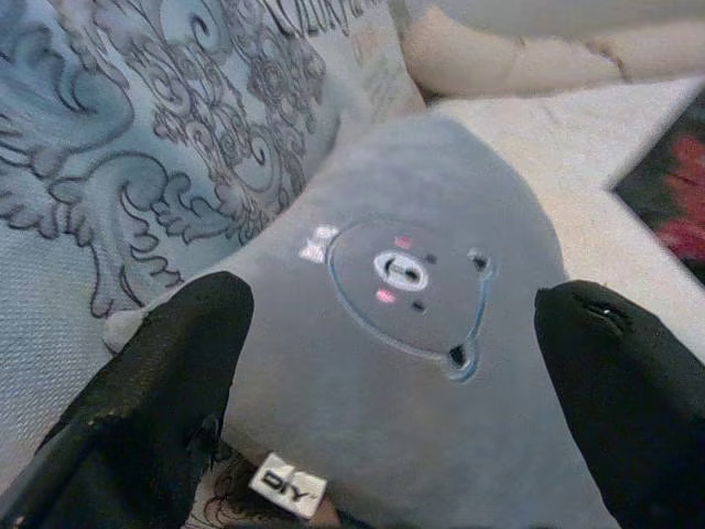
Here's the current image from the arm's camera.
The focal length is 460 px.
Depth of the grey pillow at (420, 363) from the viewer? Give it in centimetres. 19.7 centimetres
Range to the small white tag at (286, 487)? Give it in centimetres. 18.1 centimetres
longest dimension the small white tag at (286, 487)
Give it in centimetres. 2.9 centimetres
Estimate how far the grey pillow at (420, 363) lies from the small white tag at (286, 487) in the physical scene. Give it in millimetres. 74 millimetres
